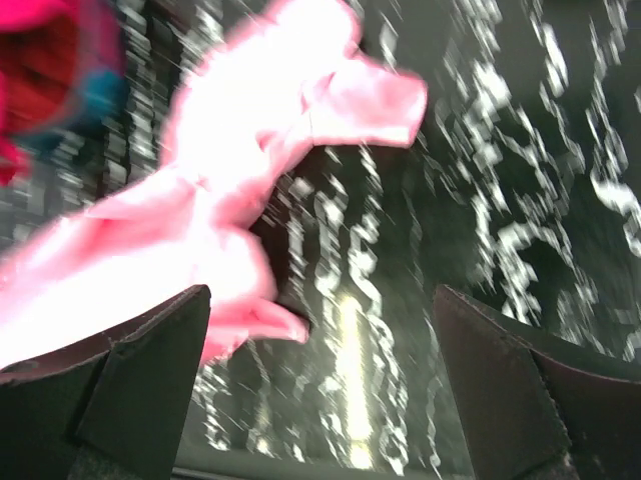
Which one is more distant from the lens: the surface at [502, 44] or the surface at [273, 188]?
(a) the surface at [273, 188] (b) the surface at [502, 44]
a

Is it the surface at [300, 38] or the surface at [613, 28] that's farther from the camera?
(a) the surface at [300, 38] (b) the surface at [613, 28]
a

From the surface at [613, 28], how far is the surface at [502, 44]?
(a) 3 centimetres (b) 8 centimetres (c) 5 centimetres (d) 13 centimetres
b

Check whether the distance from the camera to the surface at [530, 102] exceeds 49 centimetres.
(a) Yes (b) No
b

